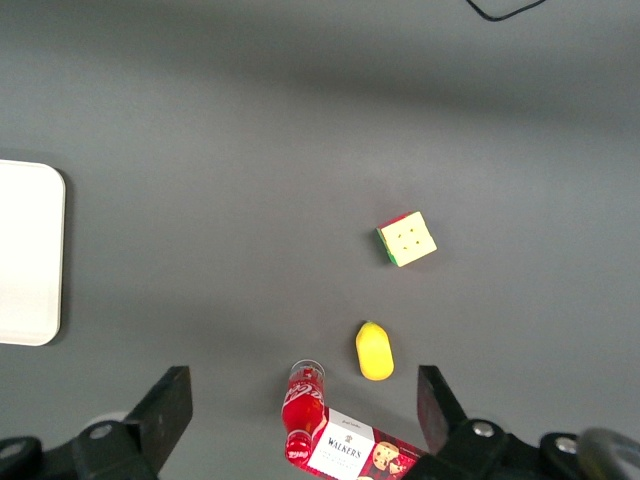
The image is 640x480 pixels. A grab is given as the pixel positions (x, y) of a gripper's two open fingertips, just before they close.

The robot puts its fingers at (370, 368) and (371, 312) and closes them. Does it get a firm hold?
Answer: No

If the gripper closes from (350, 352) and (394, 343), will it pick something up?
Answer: Yes

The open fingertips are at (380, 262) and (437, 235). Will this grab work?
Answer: Yes

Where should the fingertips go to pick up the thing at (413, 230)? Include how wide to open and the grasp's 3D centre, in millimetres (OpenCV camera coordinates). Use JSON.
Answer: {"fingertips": [[378, 250], [428, 225]], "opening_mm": 78, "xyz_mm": [110, -4, 541]}

